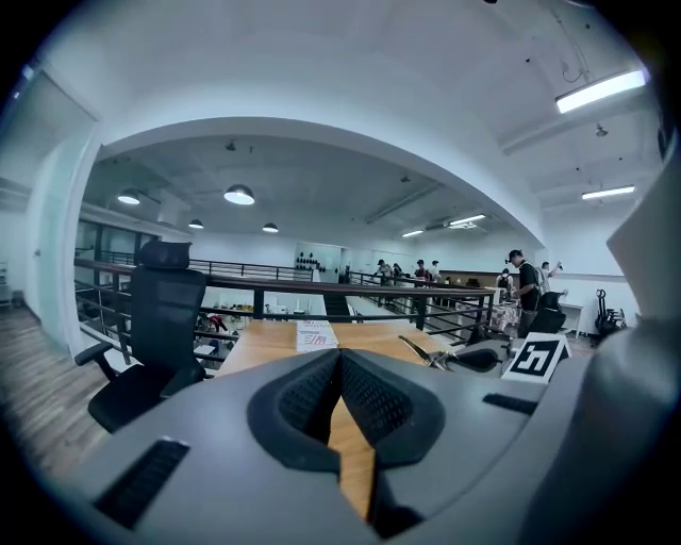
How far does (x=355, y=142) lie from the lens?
49.44 inches

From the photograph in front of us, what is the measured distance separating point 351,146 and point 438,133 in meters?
1.234

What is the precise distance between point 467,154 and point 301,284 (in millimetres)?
2692

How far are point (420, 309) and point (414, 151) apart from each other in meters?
1.543

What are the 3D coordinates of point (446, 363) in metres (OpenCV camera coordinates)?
(0.193, 0.170, 0.241)

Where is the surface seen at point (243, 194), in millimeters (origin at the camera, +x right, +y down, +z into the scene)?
(-1763, -1385, 2480)

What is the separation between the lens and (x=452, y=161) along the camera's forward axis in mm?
1474

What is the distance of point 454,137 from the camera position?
1.543 m

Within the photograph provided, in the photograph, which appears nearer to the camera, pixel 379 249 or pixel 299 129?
pixel 299 129

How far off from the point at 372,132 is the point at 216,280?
174.5 centimetres

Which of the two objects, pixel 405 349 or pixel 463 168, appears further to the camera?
pixel 463 168

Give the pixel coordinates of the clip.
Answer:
[428, 352]

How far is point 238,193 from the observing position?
7.992ft

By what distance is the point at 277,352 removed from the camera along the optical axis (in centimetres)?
55.1

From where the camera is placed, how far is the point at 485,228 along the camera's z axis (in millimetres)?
4494

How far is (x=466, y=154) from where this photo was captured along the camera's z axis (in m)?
1.584

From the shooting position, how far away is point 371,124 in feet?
3.898
